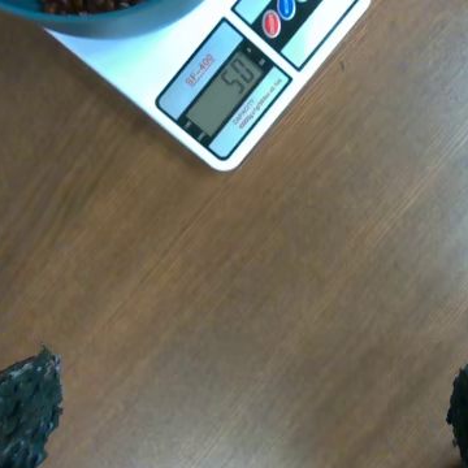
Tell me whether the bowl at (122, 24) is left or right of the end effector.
left
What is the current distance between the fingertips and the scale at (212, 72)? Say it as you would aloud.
twenty-one centimetres
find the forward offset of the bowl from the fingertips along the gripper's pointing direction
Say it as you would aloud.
fifteen centimetres
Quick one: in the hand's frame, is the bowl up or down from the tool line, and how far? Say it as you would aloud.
up: seven centimetres
